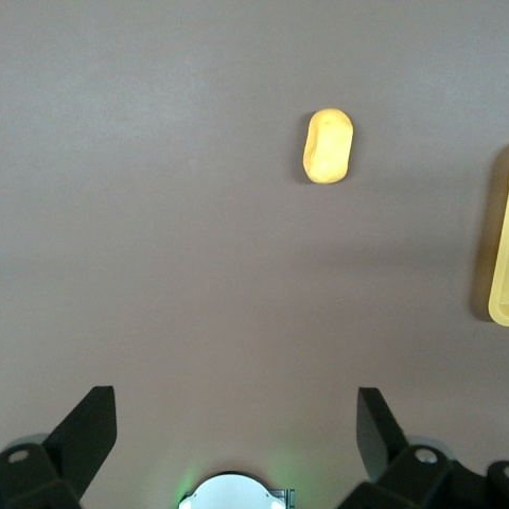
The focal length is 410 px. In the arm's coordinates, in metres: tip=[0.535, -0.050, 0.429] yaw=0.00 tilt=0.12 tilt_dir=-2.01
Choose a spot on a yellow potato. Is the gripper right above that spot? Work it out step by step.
Yellow potato: at (331, 129)
Going straight down, the gripper lands at: (271, 244)
Offset right in the image ≈ 0.075 m
Offset up in the image ≈ 0.146 m
Image right, in the arm's axes = (cos(yaw), sin(yaw)) = (cos(0.00), sin(0.00)) = (1.000, 0.000)
Image up, in the arm's axes = (-sin(yaw), cos(yaw)) = (0.000, 1.000)
Move = offset right * image right + offset up * image up = 0.075 * (1.000, 0.000) + 0.146 * (0.000, 1.000) = (0.075, 0.146) m
Goal = tip + move = (0.535, -0.050) + (0.075, 0.146) = (0.610, 0.096) m
Distance to move = sqrt(0.075^2 + 0.146^2) = 0.164 m
Lined up (within 0.02 m)? 0.164 >= 0.02, so no
